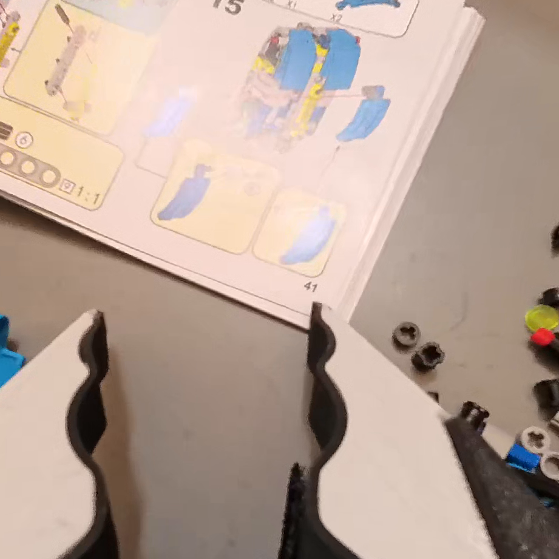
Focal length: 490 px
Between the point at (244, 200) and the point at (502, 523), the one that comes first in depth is the point at (502, 523).
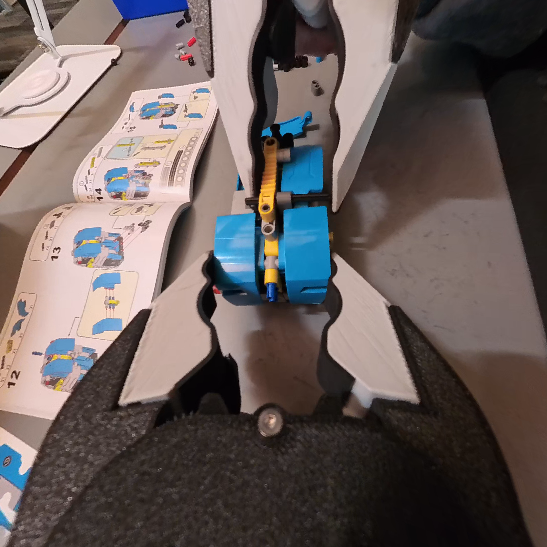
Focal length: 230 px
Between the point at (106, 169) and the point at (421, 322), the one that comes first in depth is the point at (421, 322).
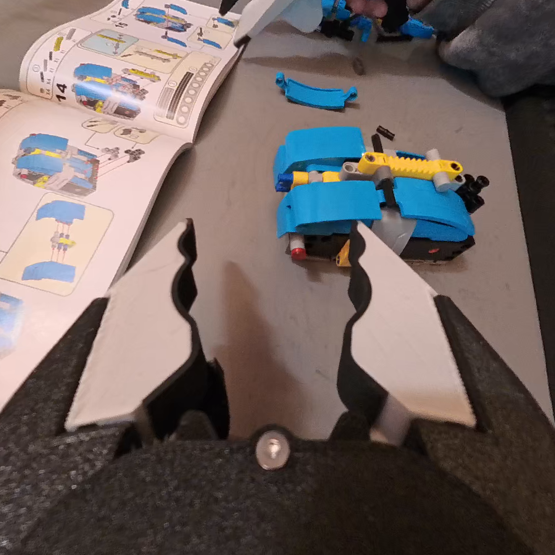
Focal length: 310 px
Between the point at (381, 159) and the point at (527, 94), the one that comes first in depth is the point at (381, 159).
